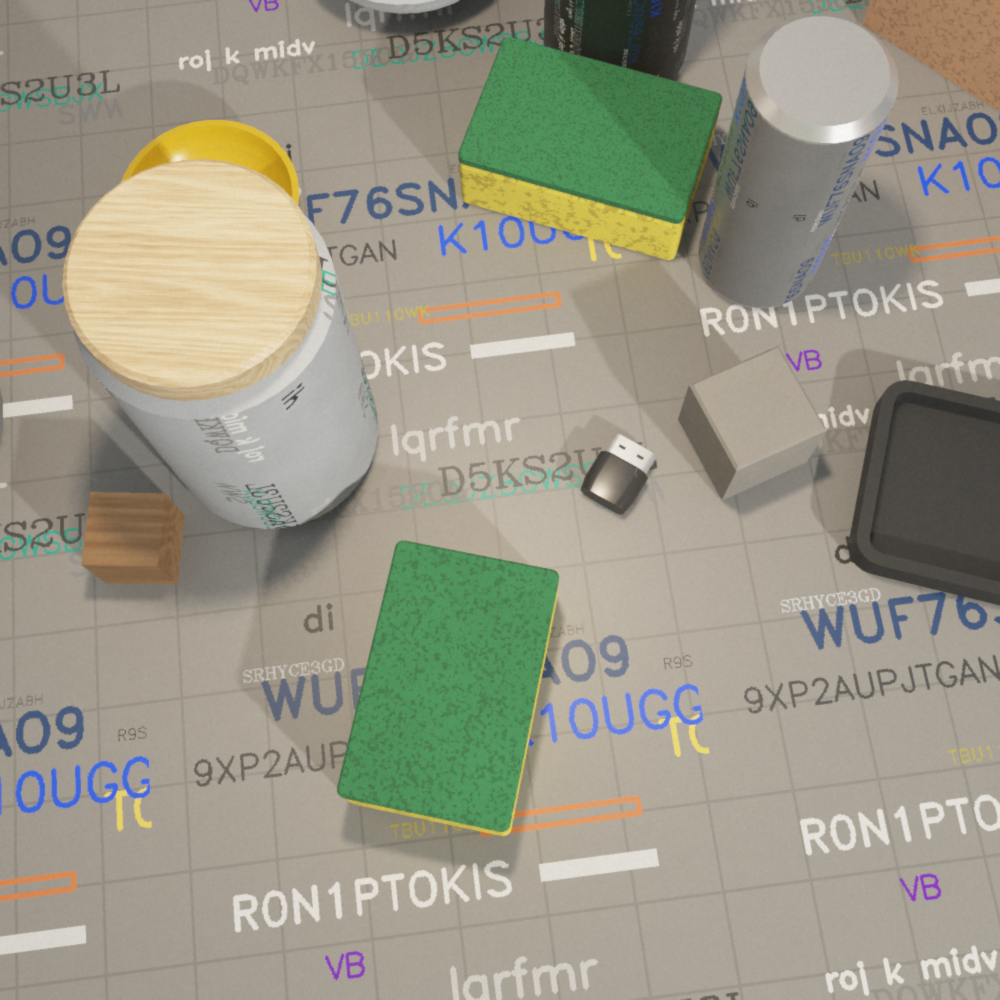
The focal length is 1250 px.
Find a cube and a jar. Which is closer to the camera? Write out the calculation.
Cube: at (133, 538), depth ≈ 49.4 cm
Jar: at (224, 339), depth ≈ 38.7 cm
Comparison: 38.7 < 49.4
Answer: jar
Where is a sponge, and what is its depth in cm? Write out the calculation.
Pixel: (587, 147)
Edge pixels: (473, 113), (699, 178)
Span in pixels = √((699 − 473)² + (178 − 113)²) = 235 px
True span ≈ 10.2 cm
Depth = focal length × true span / span in pixels = 1250 × 10.2 / 235 = 54.3 cm
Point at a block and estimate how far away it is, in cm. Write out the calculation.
Pixel: (750, 422)
Edge pixels: (695, 451), (804, 392)
Span in pixels = √((804 − 695)² + (451 − 392)²) = 124 px
True span ≈ 5.2 cm
Depth = focal length × true span / span in pixels = 1250 × 5.2 / 124 = 52.4 cm
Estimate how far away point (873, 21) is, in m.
0.590
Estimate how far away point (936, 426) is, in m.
0.531
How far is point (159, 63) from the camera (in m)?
0.598
